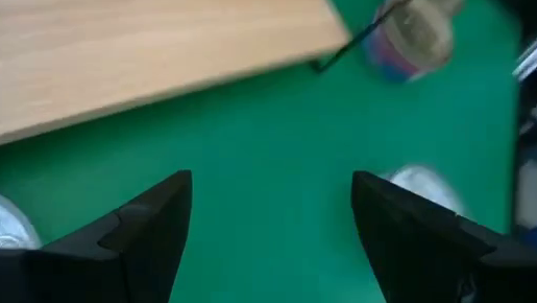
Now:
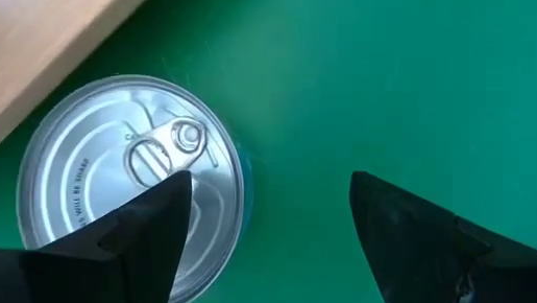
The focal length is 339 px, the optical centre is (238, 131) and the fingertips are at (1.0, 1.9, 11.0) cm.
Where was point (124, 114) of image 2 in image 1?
out of view
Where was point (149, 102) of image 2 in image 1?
out of view
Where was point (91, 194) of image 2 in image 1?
out of view
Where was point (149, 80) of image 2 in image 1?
out of view
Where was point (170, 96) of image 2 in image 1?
[6, 213]
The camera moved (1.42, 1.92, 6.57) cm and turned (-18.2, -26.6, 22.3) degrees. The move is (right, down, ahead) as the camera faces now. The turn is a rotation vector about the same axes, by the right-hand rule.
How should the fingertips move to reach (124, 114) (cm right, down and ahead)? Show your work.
In image 1: out of view, so can't triangulate
Depth by eye ≈ 12.3 cm
Right of the camera = (x − centre x) × depth ÷ focal length = (124 − 238) × 12.3 ÷ 339 = -4.1 cm
Down from the camera = (y − centre y) × depth ÷ focal length = (114 − 131) × 12.3 ÷ 339 = -0.6 cm
Offset = (right, down, depth) − fingertips = (-4.1, -0.6, 12.3) − (1.0, 1.9, 11.0) = (-5.1, -2.5, 1.3) cm
Between the fingers? no
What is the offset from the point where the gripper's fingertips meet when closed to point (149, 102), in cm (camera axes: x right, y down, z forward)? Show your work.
In image 1: out of view, so can't triangulate
Depth by eye ≈ 12.2 cm
Right of the camera = (x − centre x) × depth ÷ focal length = (149 − 238) × 12.2 ÷ 339 = -3.2 cm
Down from the camera = (y − centre y) × depth ÷ focal length = (102 − 131) × 12.2 ÷ 339 = -1.0 cm
Offset = (right, down, depth) − fingertips = (-3.2, -1.0, 12.2) − (1.0, 1.9, 11.0) = (-4.2, -2.9, 1.2) cm
Between the fingers? no
